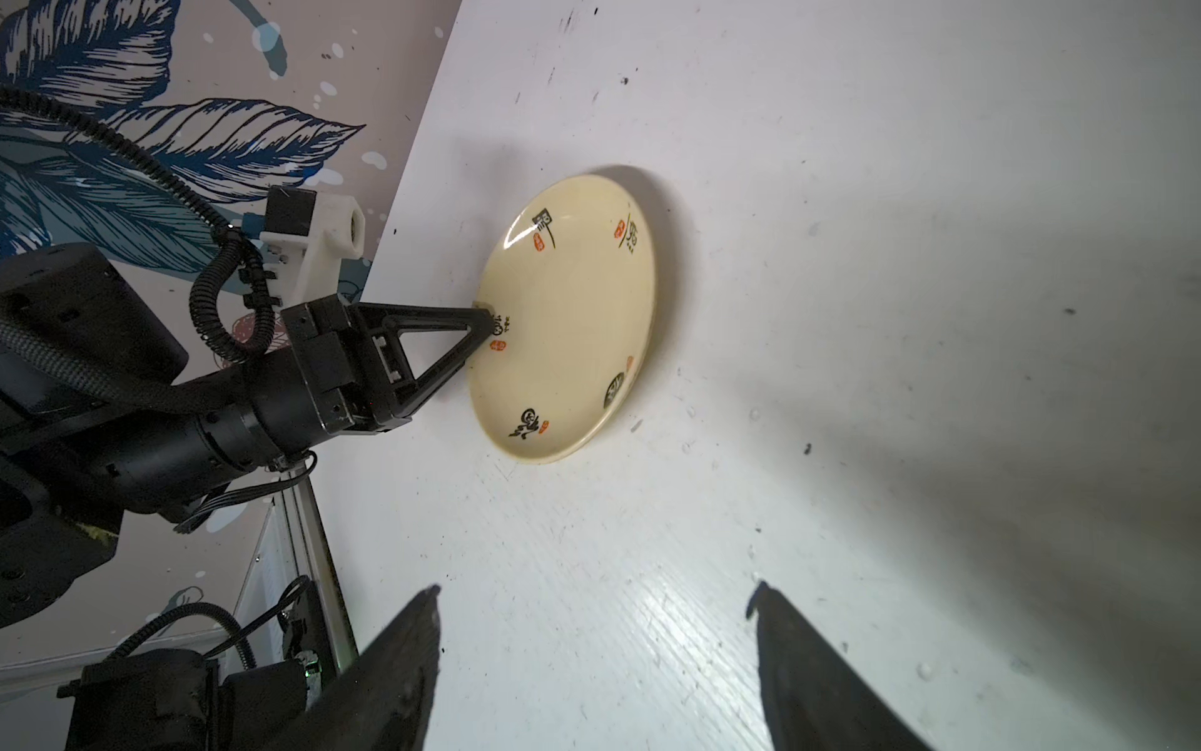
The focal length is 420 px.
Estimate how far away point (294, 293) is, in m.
0.23
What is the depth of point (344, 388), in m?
0.21
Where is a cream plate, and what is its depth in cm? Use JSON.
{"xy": [569, 275], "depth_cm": 24.8}
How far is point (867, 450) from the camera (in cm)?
13.7
